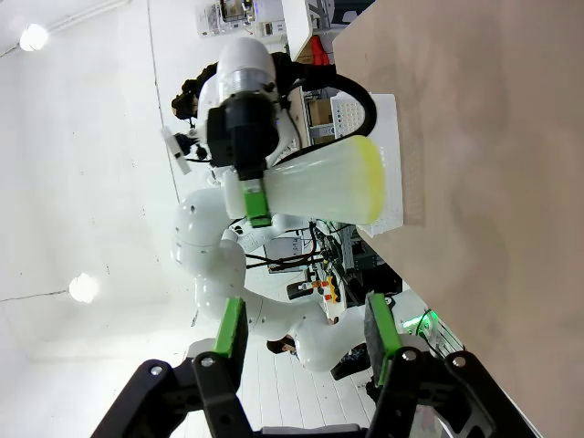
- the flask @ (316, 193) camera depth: 0.34 metres
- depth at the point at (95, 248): 4.03 metres
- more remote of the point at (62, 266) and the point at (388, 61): the point at (62, 266)
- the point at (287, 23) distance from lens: 1.43 metres
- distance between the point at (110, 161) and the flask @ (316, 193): 4.19 metres
